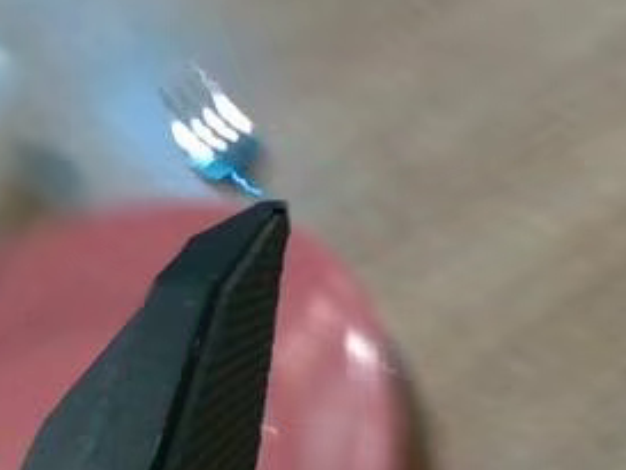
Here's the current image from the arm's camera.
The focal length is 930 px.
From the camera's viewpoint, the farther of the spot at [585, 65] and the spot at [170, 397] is the spot at [585, 65].
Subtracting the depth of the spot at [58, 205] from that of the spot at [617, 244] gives -13.0 cm.
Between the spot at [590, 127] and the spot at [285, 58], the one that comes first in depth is the spot at [590, 127].
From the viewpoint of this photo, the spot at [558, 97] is 27.2 cm away.
